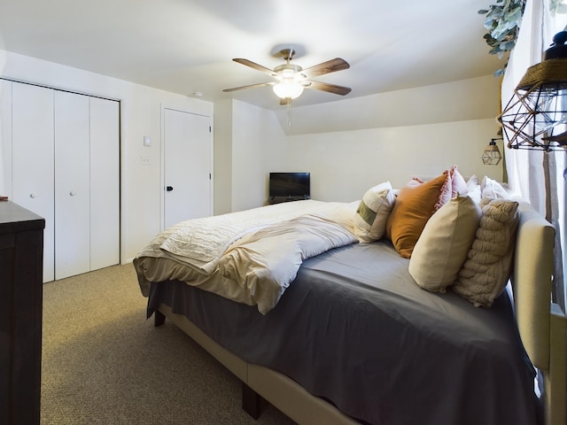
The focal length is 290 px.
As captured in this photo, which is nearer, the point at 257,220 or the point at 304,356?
the point at 304,356

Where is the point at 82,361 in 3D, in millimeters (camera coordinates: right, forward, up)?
(-1262, 1802, -939)

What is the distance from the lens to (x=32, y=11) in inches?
78.0

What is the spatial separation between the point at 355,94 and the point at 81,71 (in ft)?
10.7

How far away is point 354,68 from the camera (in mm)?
2967

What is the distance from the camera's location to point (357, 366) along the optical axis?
1077 millimetres

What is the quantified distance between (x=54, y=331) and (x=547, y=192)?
3.08 meters

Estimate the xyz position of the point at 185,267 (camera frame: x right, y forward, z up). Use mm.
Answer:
(-593, 1734, -335)

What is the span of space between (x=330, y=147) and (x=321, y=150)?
191 mm

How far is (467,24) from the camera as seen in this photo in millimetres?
2082

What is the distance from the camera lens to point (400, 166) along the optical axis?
160 inches

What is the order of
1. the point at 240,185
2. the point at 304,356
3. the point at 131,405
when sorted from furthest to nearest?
the point at 240,185
the point at 131,405
the point at 304,356

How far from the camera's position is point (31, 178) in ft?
9.39

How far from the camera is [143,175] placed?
12.1ft

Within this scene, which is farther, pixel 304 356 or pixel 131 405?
pixel 131 405

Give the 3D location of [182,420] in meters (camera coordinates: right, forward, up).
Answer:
(-0.49, 1.40, -1.02)

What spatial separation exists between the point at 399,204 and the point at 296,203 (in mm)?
1515

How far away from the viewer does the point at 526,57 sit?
52.7 inches

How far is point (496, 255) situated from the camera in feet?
3.24

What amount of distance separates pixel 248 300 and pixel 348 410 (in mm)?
602

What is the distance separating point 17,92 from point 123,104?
0.95 meters

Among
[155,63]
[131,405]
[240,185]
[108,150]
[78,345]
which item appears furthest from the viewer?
[240,185]

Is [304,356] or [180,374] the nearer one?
[304,356]
